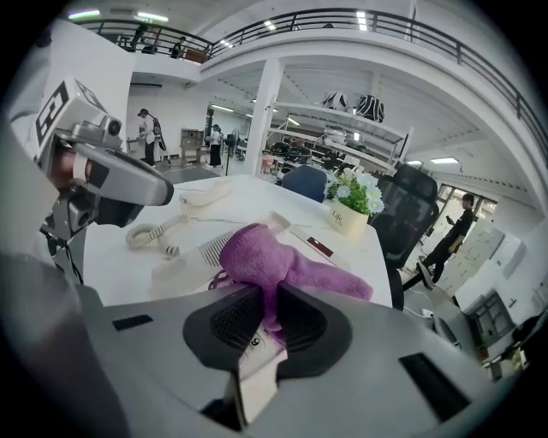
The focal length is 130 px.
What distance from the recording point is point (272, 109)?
1.789m

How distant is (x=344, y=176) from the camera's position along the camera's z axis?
1.127ft

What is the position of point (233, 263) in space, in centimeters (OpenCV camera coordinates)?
(-3.3, 3.9, 10.3)

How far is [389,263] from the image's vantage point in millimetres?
769

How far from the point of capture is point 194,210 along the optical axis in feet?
0.939

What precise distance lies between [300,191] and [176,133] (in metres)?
4.822

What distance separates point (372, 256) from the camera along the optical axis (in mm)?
290

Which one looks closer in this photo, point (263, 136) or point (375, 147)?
point (263, 136)

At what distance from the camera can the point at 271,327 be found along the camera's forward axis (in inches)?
3.78

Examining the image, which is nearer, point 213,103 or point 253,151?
point 253,151

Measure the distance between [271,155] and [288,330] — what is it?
225.1 centimetres

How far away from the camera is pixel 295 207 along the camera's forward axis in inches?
17.81

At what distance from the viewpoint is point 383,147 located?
3765 mm

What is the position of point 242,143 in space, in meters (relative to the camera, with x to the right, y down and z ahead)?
(-1.210, -3.014, 4.758)

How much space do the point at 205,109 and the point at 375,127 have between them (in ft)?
17.215

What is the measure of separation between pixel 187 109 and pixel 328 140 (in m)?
4.744

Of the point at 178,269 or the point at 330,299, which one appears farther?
the point at 178,269

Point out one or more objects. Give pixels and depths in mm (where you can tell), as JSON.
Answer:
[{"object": "coiled cord", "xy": [148, 234]}, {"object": "cloth", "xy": [267, 260], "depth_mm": 105}, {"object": "phone", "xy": [189, 262], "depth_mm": 142}]
